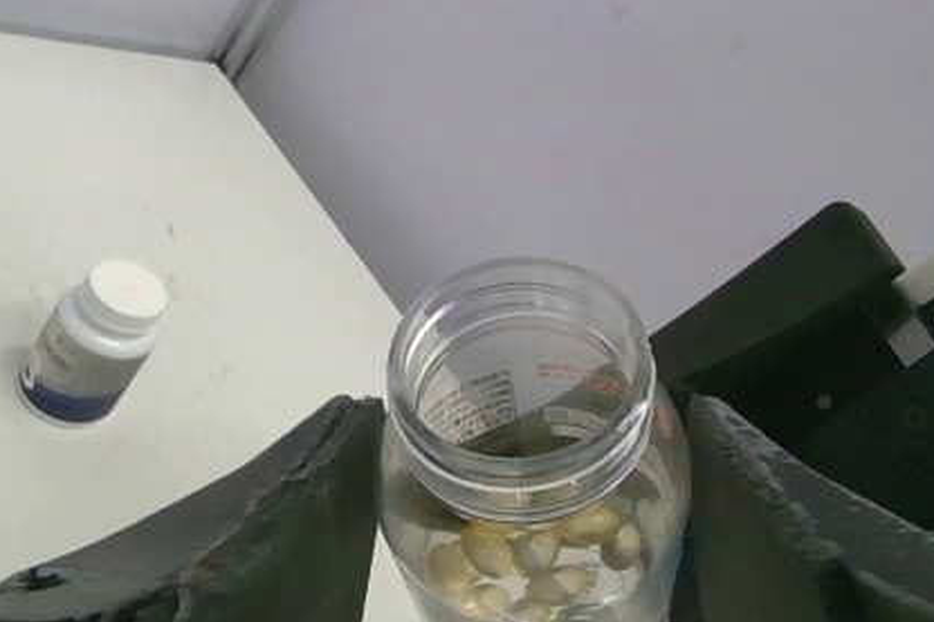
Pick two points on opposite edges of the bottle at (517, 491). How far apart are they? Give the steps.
True span: about 4.7 cm
Endpoints: (382, 491), (688, 491)
Span in the image = 688 - 382 = 306 px
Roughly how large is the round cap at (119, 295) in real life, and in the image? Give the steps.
True span: about 3.6 cm
Endpoints: (88, 277), (156, 317)
Span in the image = sqrt((156 - 88)^2 + (317 - 277)^2) = 79 px
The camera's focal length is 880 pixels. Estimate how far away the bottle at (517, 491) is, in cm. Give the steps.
Depth = focal length * true span / span in the image = 880 * 4.7 / 306 = 13.5 cm
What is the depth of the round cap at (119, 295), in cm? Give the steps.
Depth = focal length * true span / span in the image = 880 * 3.6 / 79 = 40.1 cm
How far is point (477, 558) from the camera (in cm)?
12.4
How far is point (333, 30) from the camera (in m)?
0.796
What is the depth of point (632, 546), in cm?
13.1
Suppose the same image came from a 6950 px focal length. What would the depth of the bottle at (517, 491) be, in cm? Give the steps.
Depth = focal length * true span / span in the image = 6950 * 4.7 / 306 = 106.7 cm
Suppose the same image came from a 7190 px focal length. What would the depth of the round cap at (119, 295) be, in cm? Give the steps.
Depth = focal length * true span / span in the image = 7190 * 3.6 / 79 = 327.6 cm
